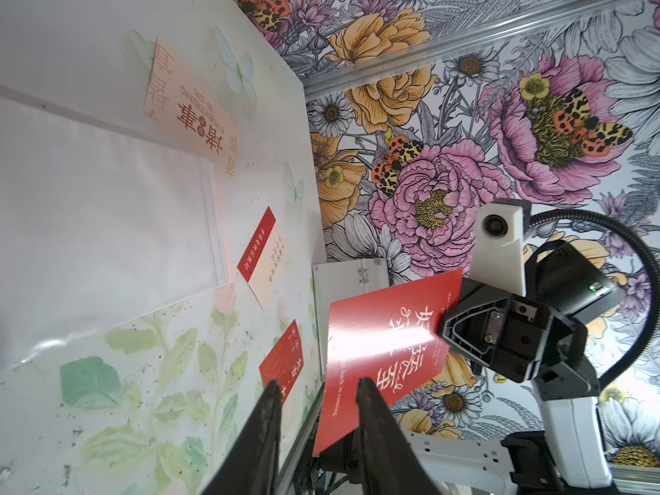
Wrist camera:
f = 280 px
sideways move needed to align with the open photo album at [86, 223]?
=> 170 mm to the left.
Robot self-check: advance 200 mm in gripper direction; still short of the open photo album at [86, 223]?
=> Nope.
